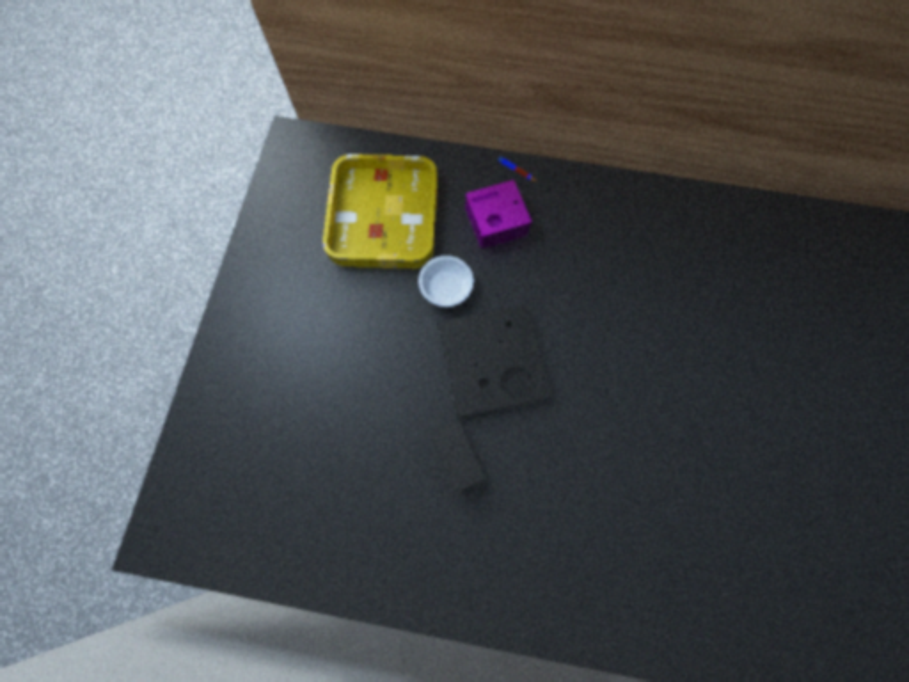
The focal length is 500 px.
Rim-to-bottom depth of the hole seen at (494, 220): 1.7 centimeters
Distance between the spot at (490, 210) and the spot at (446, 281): 14.5 centimeters
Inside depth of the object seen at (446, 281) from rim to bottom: 2.2 centimeters
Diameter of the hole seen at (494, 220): 2.8 centimeters
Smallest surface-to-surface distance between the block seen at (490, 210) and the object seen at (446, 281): 5.1 centimeters
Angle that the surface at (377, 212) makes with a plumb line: 90 degrees
